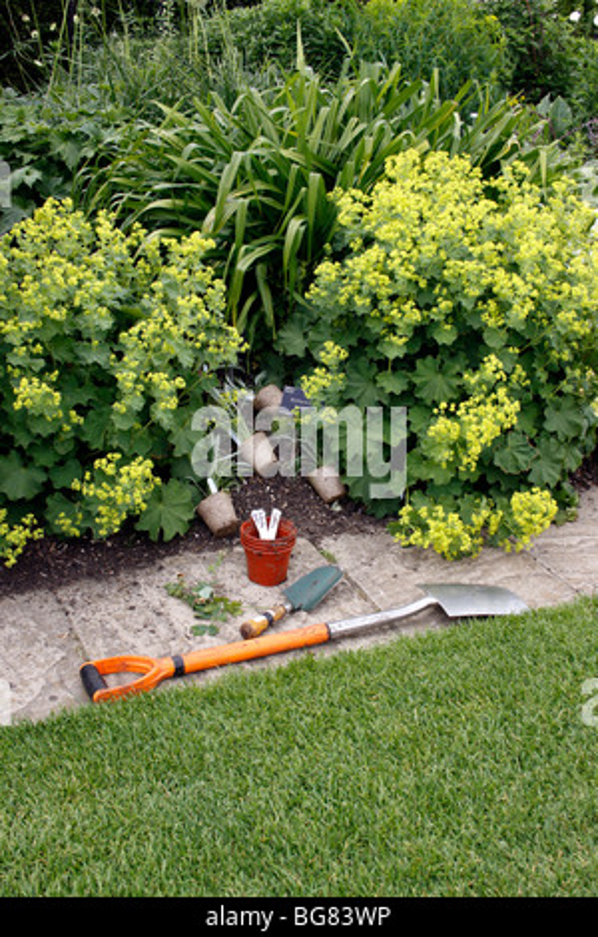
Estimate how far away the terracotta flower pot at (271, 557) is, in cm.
310.9
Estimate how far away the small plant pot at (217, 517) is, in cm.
338.9
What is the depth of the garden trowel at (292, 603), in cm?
300.6
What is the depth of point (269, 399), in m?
3.965
